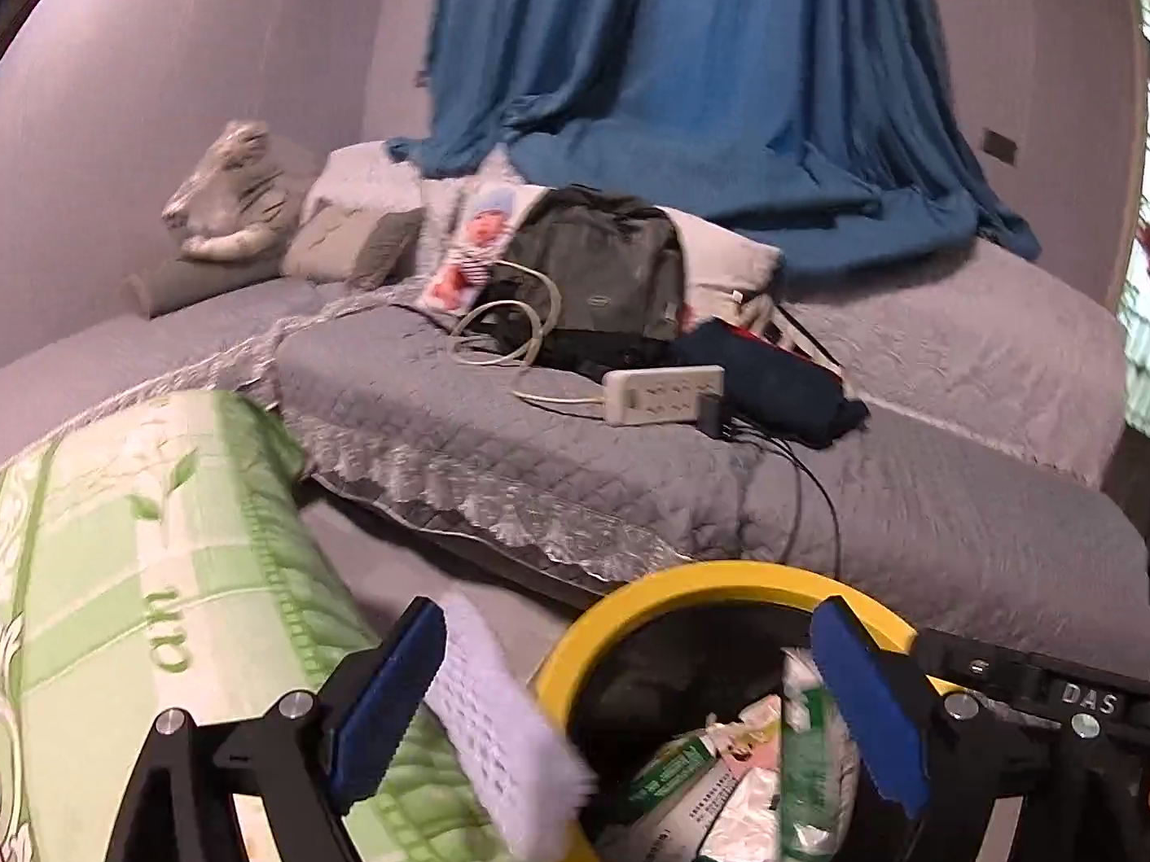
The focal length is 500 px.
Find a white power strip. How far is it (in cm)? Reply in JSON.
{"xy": [646, 395], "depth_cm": 72.3}
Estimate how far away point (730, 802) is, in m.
0.294
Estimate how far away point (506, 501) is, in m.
0.748
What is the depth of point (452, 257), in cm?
113.1
